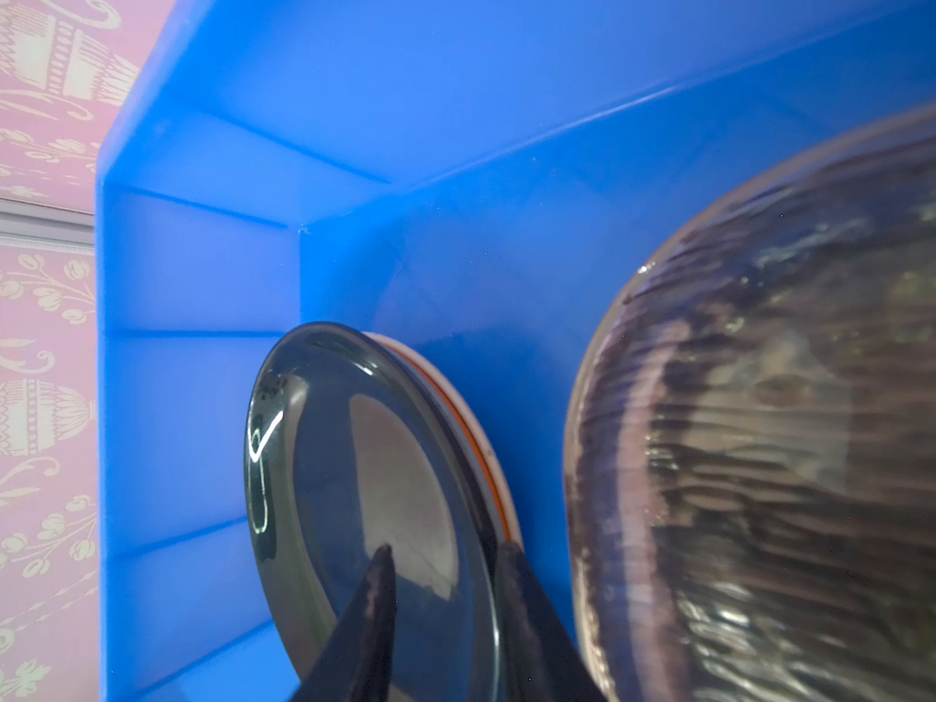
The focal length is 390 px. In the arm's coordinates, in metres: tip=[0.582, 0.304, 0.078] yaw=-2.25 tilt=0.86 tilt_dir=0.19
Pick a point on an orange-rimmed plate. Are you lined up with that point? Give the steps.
Orange-rimmed plate: pixel (477, 437)
Where the gripper would land if it went straight down: (474, 551)
Gap right in the image ≈ -0.007 m
Gap up in the image ≈ 0.026 m
Image right, in the arm's axes = (cos(yaw), sin(yaw)) = (cos(-2.25), sin(-2.25)) = (-0.628, -0.778)
Image up, in the arm's axes = (-sin(yaw), cos(yaw)) = (0.778, -0.628)
Move = gap right * image right + gap up * image up = -0.007 * (-0.628, -0.778) + 0.026 * (0.778, -0.628) = (0.025, -0.011) m
New position = tip + move = (0.582, 0.304) + (0.025, -0.011) = (0.607, 0.293) m
Length of the move = sqrt(0.025^2 + (-0.011)^2) = 0.027 m
Lined up (within 0.02 m)? 0.027 >= 0.02, so no
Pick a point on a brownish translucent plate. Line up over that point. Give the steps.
Brownish translucent plate: pixel (792, 426)
Where the gripper would land if it went straight down: (474, 551)
Gap right in the image ≈ 0.063 m
Gap up in the image ≈ 0.034 m
Image right, in the arm's axes = (cos(yaw), sin(yaw)) = (cos(-2.25), sin(-2.25)) = (-0.628, -0.778)
Image up, in the arm's axes = (-sin(yaw), cos(yaw)) = (0.778, -0.628)
Move = gap right * image right + gap up * image up = 0.063 * (-0.628, -0.778) + 0.034 * (0.778, -0.628) = (-0.013, -0.070) m
New position = tip + move = (0.582, 0.304) + (-0.013, -0.070) = (0.569, 0.234) m
Length of the move = sqrt((-0.013)^2 + (-0.070)^2) = 0.071 m
Already lined up (within 0.02 m)? 0.071 >= 0.02, so no
